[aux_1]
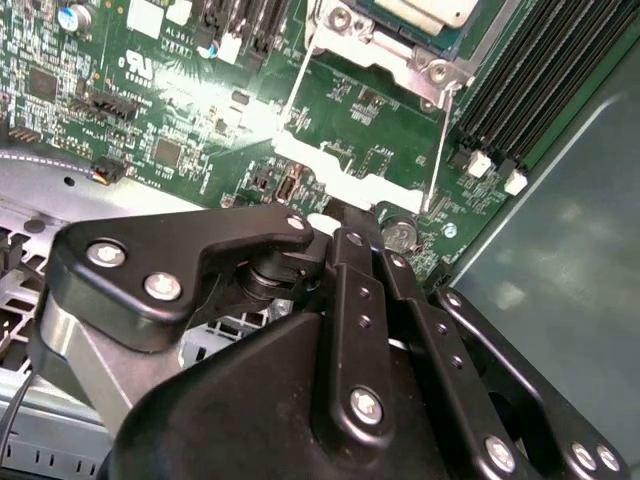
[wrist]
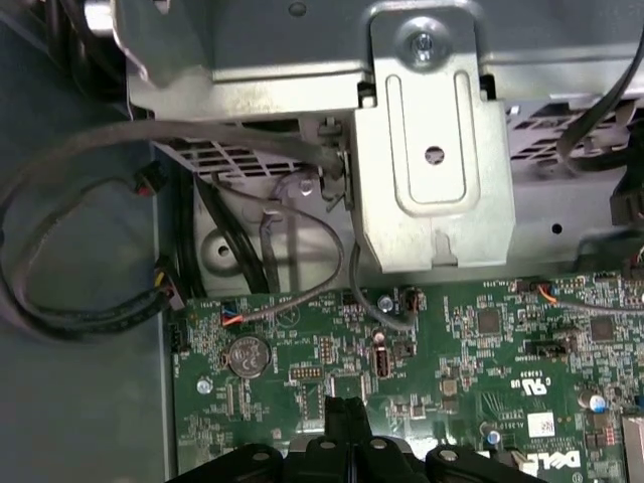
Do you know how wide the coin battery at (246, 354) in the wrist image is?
22 mm.
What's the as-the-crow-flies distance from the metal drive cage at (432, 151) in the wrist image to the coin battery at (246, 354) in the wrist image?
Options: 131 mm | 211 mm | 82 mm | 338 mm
131 mm
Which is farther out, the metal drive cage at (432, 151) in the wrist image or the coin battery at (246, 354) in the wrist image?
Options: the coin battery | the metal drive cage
the coin battery
